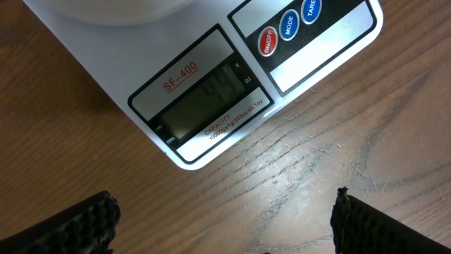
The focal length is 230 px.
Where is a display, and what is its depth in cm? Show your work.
Position in the image: (212, 97)
Endpoints: (169, 129), (237, 77)
Span in pixels = sqrt((237 - 169)^2 + (129 - 77)^2) = 86 px
Physical span ≈ 5.1 cm
Distance = focal length * physical span / span in pixels = 230 * 5.1 / 86 = 13.6 cm
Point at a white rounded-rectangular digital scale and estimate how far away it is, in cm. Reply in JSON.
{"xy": [201, 70], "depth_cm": 13.0}
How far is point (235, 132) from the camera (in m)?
0.145
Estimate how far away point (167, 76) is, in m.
0.129
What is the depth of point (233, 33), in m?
0.125
